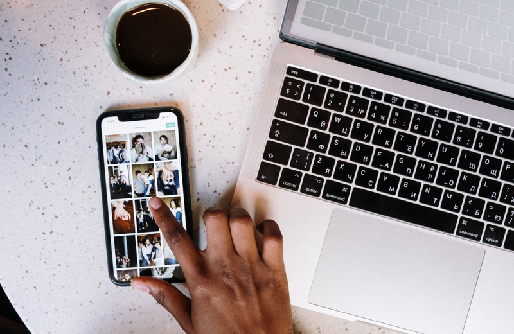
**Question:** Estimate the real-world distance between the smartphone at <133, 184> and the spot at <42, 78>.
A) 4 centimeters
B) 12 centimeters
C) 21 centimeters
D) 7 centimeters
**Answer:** B)

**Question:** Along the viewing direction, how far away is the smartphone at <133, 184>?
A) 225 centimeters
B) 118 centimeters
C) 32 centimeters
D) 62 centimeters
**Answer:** C)

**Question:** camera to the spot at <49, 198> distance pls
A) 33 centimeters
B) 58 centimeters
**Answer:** A)

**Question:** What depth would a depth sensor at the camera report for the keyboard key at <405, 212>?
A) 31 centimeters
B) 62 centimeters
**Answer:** A)

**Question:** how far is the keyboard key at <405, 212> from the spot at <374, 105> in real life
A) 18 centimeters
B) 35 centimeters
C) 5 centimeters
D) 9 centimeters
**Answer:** D)

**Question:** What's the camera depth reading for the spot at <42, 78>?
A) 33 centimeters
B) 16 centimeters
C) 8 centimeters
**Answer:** A)

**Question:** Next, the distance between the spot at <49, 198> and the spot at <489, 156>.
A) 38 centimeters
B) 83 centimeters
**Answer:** A)

